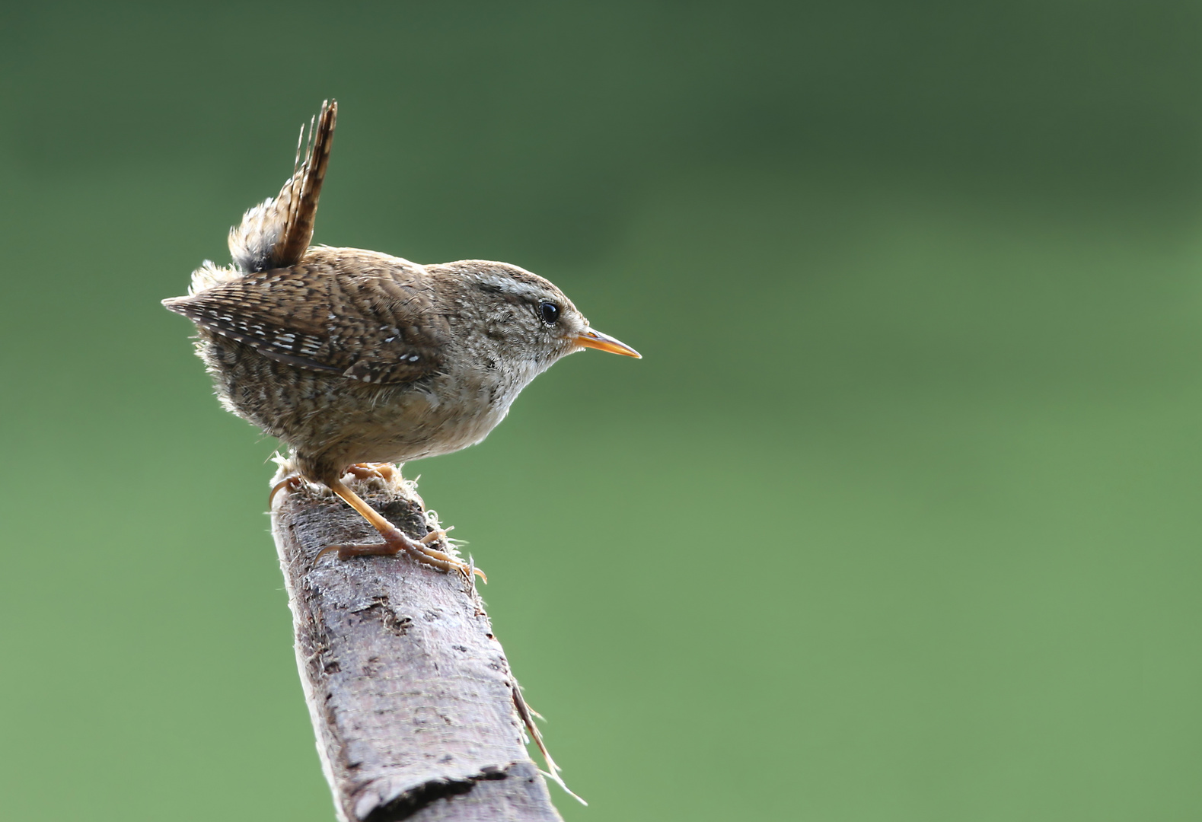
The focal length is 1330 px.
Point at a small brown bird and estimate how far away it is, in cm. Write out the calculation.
Position in the image: (369, 346)
Endpoints: (167, 299), (636, 353)
Span in pixels = sqrt((636 - 167)^2 + (353 - 299)^2) = 472 px
Physical span: about 7.6 cm
Depth = focal length * physical span / span in pixels = 1330 * 7.6 / 472 = 21.4 cm
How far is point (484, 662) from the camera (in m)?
0.186
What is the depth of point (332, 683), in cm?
18.2
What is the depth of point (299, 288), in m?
0.214
